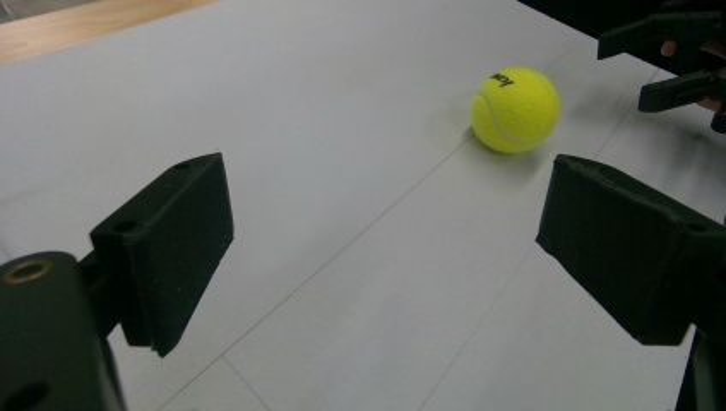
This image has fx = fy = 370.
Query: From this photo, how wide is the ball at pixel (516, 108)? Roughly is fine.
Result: 6 centimeters.
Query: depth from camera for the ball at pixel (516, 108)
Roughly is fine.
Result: 27 centimeters.
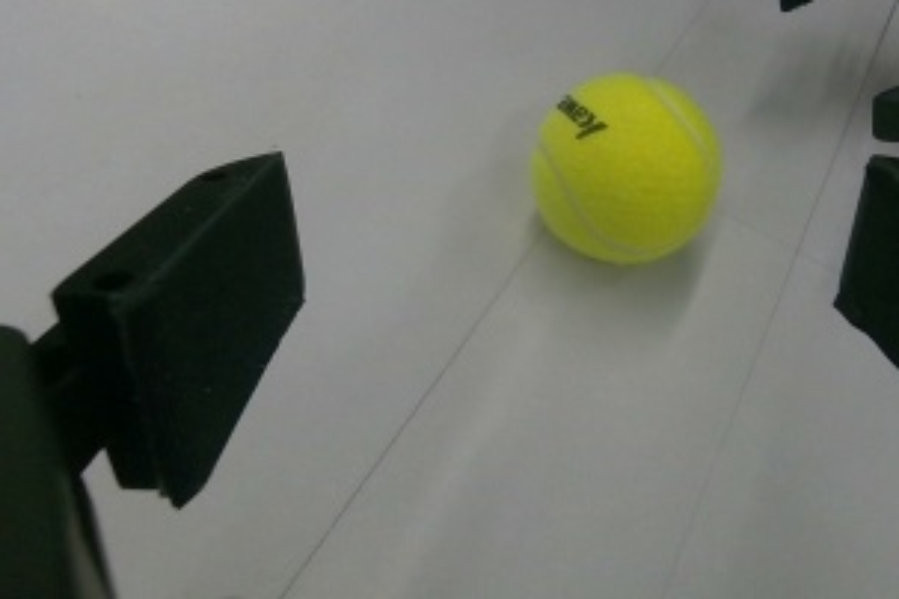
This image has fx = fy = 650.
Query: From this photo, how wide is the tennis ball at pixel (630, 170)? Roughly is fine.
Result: 6 centimeters.
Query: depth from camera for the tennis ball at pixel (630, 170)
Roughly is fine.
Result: 20 centimeters.
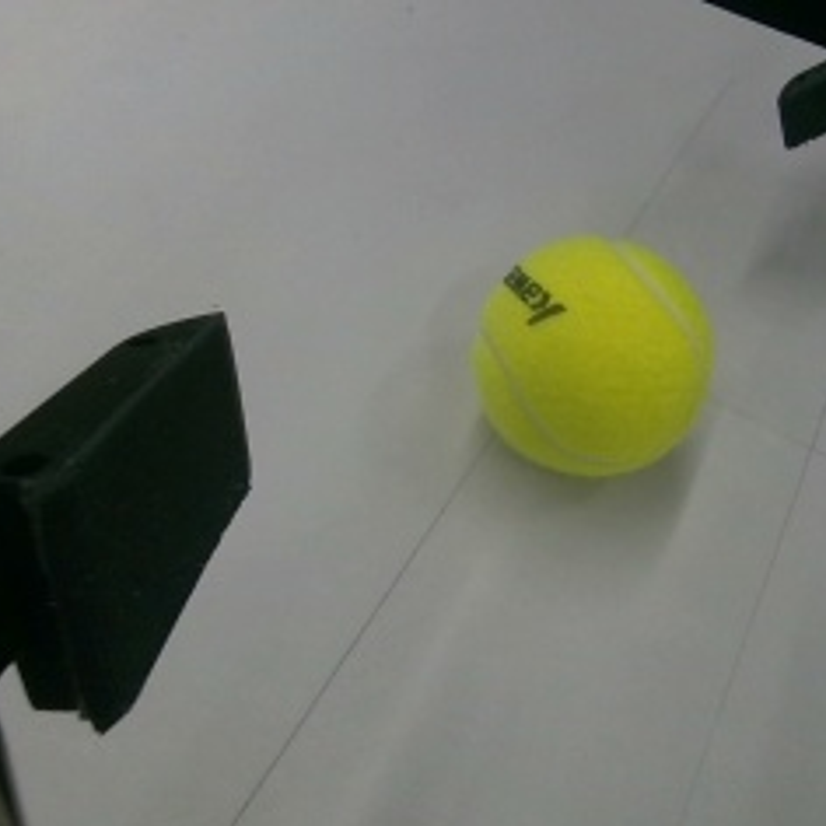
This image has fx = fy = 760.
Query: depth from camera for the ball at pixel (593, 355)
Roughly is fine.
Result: 18 centimeters.
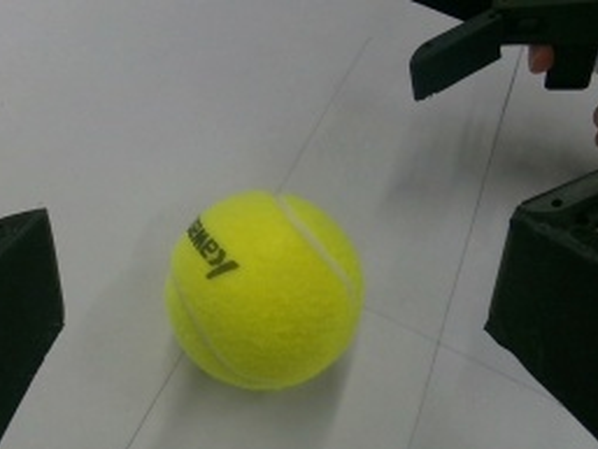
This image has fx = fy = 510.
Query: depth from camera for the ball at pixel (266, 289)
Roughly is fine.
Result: 14 centimeters.
